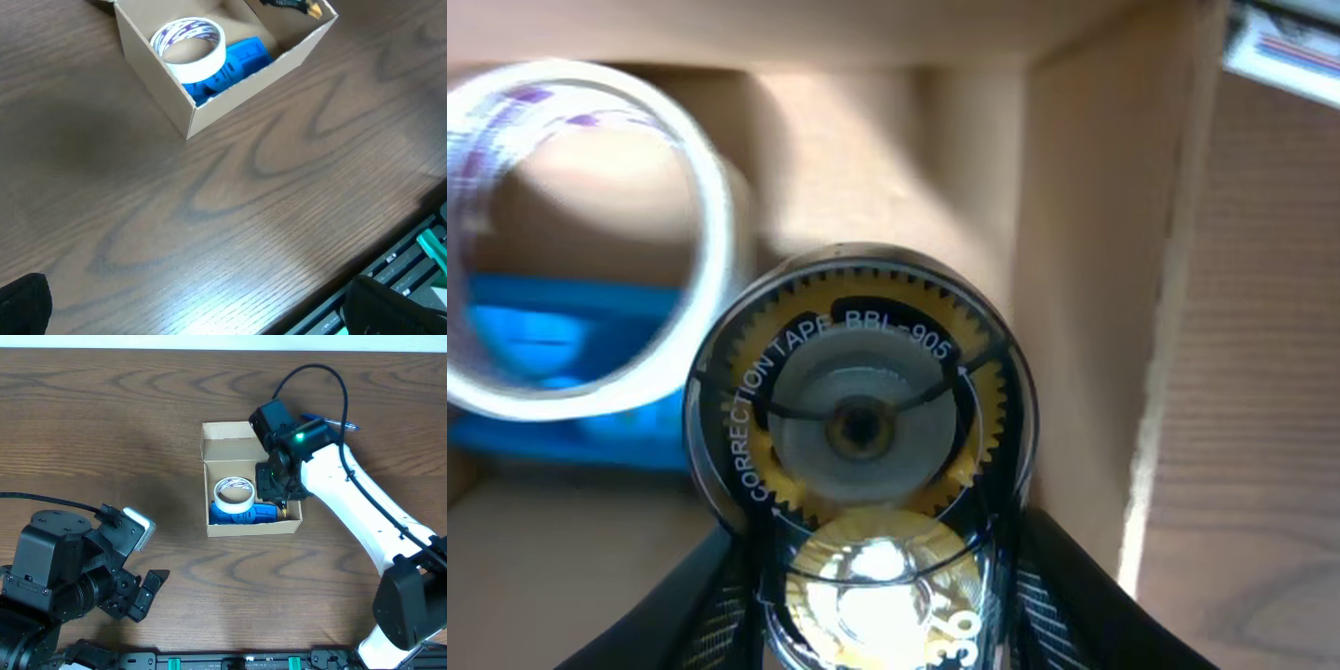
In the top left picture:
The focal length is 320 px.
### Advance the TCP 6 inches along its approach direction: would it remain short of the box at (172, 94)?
yes

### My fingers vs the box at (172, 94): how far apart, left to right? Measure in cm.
2.4 centimeters to the left

